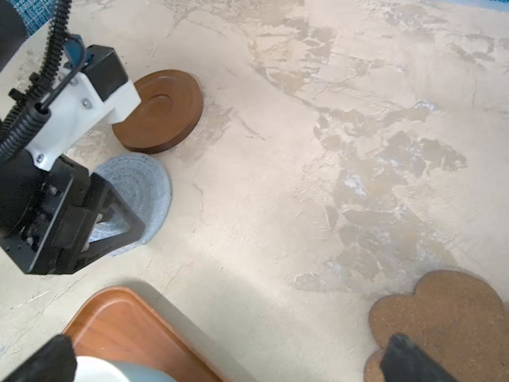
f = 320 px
1. Would moving the gripper 0.6 m in its pointing direction leave it still before the dark wooden coaster at (160, 123)?
a: No b: Yes
a
2. From the jaws, how far left or right is the dark wooden coaster at (160, 123)?
a: left 0.072 m b: right 0.072 m
a
